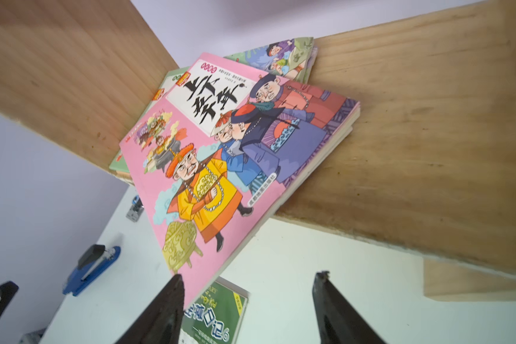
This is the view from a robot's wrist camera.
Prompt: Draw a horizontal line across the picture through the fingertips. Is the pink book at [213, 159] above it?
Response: Yes.

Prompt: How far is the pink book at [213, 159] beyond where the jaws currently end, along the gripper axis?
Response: 9.3 cm more.

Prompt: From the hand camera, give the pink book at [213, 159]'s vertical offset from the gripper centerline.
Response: 2.2 cm up in the tool frame.

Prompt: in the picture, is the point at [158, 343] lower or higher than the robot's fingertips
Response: The point at [158, 343] is lower in the picture.

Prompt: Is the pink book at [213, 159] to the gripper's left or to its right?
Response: Easy: left.

